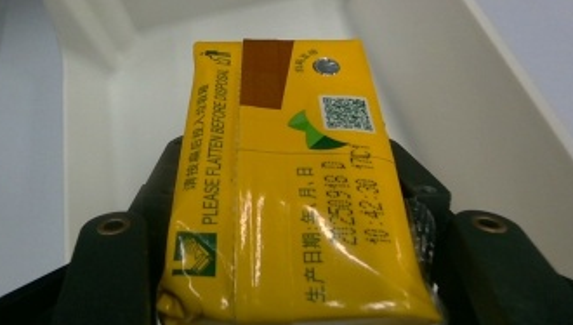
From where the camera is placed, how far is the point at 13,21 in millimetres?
272

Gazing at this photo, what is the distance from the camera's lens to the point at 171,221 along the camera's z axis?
2.77 inches

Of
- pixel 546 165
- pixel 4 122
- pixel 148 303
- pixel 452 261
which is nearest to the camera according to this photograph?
pixel 148 303

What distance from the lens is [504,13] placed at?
0.273m

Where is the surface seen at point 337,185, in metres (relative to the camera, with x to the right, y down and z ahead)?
(0.010, 0.004, 0.075)

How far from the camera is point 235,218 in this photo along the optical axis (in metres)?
0.070

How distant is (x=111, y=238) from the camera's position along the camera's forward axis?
0.065 m

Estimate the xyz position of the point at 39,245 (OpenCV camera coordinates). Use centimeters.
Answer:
(-14.0, 4.7, 20.3)

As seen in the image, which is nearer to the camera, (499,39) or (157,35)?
(499,39)

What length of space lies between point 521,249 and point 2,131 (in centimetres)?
28.4

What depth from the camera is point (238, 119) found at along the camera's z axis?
3.21 inches

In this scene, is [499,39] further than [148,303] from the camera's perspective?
Yes

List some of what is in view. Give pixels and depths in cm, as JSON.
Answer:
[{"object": "carton", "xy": [290, 195], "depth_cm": 7.3}]

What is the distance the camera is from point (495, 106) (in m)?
0.163

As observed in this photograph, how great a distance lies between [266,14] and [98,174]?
156mm

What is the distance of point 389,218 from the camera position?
0.237 ft

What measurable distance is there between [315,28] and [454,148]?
0.126 meters

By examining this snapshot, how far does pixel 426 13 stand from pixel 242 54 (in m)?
0.137
